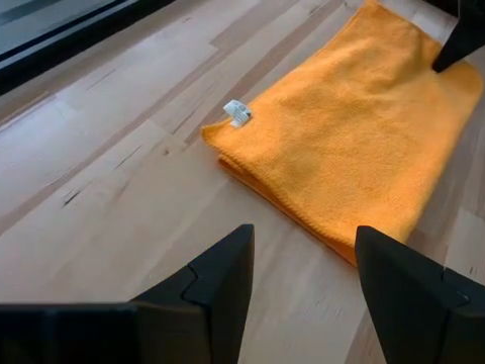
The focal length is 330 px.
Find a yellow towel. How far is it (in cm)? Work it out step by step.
Location: (343, 145)
Endpoints: (289, 73), (435, 182)
Size in the image = √((435 - 289)² + (182 - 73)²) = 182 px
True size ≈ 17.0 cm
Distance from the camera = focal length · true size / size in the image = 330 · 17.0 / 182 = 30.8 cm
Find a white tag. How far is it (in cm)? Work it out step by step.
Location: (236, 110)
Endpoints: (227, 103), (246, 122)
Size in the image = √((246 - 227)² + (122 - 103)²) = 27 px
True size ≈ 2.3 cm
Distance from the camera = focal length · true size / size in the image = 330 · 2.3 / 27 = 28.1 cm
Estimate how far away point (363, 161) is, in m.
0.286
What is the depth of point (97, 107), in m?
0.264
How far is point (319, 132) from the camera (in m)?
0.289
